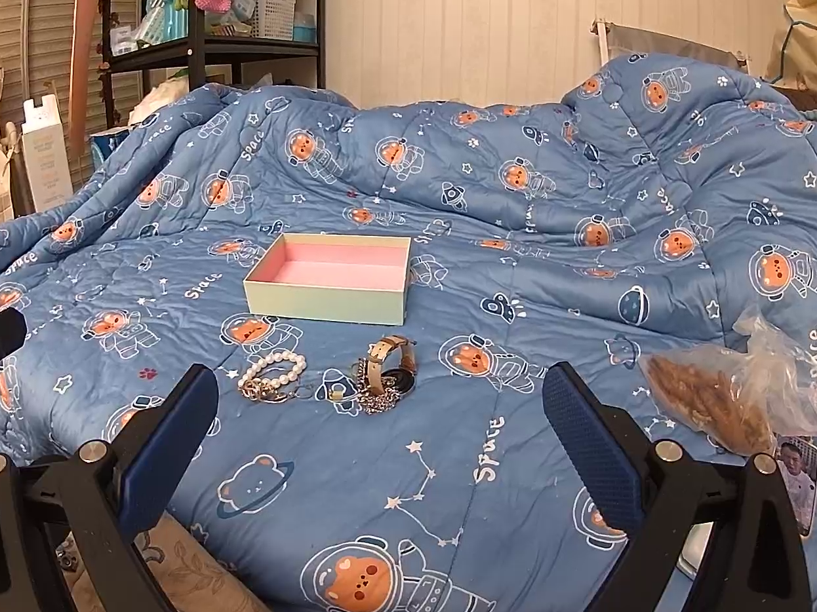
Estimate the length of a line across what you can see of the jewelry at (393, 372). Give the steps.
Physical size ≈ 6.3 cm
Endpoints: (355, 378), (416, 369)
Size in pixels = √((416 - 355)² + (378 - 369)²) = 62 px
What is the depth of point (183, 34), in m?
0.96
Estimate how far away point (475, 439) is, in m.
0.31
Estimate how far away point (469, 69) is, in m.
1.45
